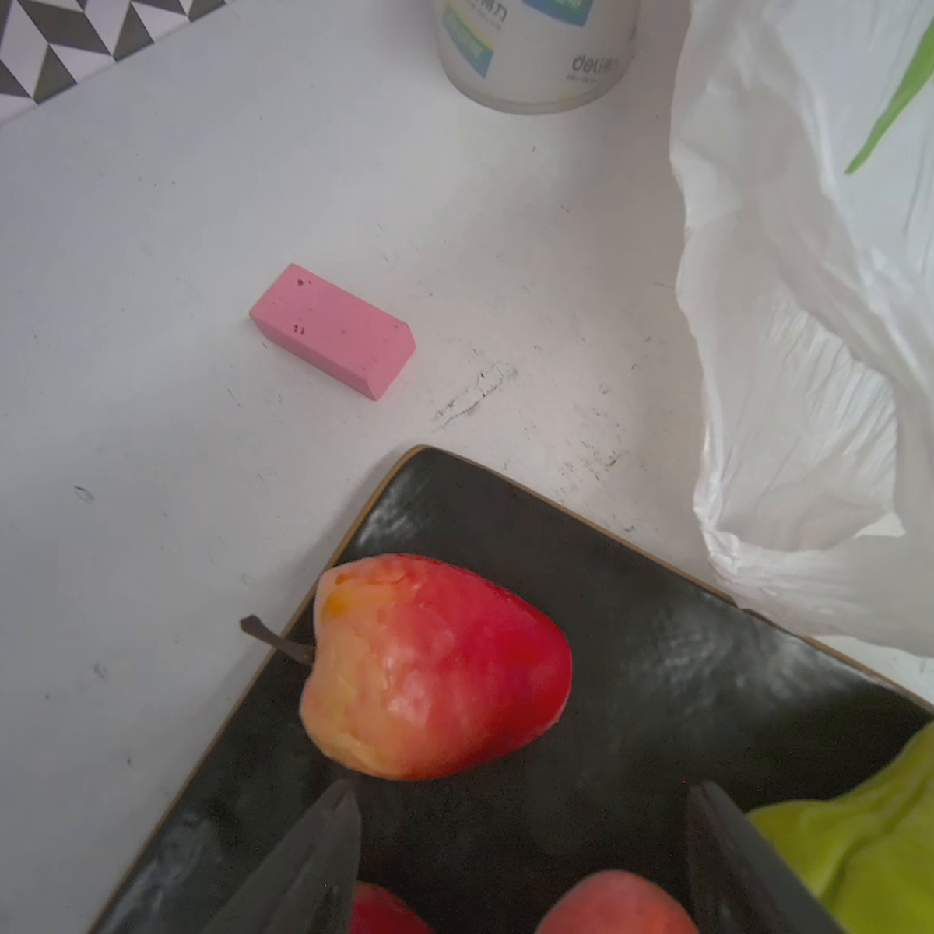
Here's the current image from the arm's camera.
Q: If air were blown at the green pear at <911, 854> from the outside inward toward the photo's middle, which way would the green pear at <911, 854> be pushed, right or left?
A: Left.
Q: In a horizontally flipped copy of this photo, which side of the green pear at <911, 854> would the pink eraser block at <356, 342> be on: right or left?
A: Right.
